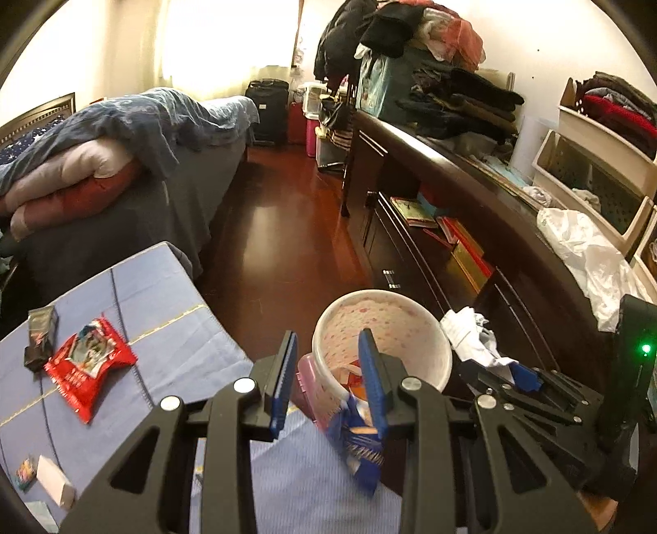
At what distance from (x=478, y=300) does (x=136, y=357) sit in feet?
1.80

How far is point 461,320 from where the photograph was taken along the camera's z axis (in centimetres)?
20.1

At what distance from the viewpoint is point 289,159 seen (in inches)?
84.37

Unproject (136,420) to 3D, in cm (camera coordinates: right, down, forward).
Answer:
(-17.8, 13.7, 15.1)

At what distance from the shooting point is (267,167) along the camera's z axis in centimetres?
193.4

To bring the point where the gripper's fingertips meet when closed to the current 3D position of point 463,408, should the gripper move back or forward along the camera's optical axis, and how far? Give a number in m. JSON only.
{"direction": "back", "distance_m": 0.063}

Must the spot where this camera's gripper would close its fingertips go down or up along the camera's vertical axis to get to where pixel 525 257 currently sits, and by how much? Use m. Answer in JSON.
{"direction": "up", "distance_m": 0.059}

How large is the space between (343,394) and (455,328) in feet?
0.55

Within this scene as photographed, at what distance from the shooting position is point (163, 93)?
15.64 inches

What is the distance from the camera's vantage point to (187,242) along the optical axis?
0.69 meters

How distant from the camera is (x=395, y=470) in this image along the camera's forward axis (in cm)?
52.0

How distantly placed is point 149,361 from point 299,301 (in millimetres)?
782

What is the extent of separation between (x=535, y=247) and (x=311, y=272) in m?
0.91

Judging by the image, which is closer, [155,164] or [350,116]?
[155,164]

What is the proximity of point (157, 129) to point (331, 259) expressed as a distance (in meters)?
0.94

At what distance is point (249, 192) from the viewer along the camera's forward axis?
5.161ft

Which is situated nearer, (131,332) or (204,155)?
(131,332)

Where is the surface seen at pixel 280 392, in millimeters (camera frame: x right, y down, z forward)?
(-16, 40, 76)

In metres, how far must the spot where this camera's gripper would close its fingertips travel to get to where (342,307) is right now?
0.29

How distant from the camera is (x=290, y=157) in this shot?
2.18m

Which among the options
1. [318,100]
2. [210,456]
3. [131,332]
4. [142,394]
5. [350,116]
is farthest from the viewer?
[318,100]

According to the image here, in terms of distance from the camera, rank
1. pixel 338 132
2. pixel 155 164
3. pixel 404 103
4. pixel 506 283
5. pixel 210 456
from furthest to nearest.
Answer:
1. pixel 338 132
2. pixel 404 103
3. pixel 155 164
4. pixel 506 283
5. pixel 210 456

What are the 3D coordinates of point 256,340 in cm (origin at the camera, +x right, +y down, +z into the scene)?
(-24.8, 23.1, 81.5)

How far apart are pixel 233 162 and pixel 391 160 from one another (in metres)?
0.94

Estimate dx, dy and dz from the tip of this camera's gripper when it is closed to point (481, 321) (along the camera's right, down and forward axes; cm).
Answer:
(13.8, 0.9, 6.6)

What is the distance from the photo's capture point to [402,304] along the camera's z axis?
1.442ft

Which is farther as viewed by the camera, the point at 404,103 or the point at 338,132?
the point at 338,132
